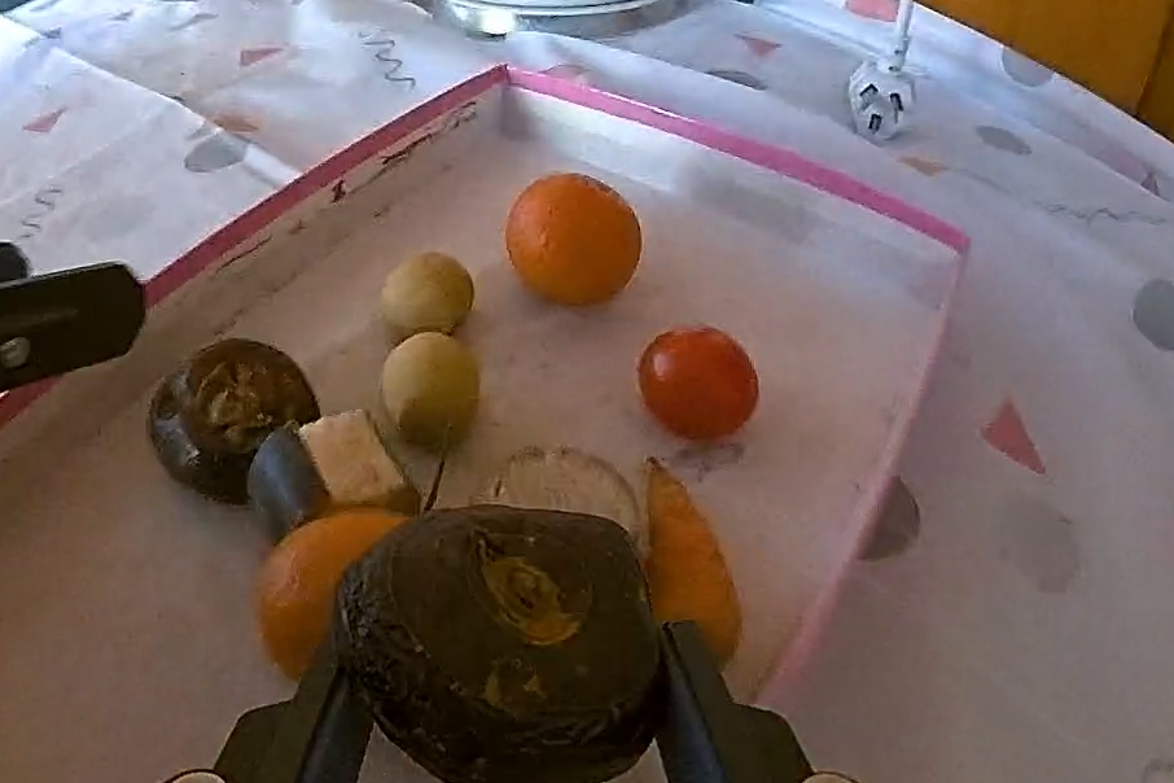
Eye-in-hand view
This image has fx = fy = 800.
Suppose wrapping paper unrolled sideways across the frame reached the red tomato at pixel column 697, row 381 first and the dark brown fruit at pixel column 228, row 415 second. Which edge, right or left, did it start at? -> right
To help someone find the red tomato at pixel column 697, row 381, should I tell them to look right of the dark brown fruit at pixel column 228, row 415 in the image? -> yes
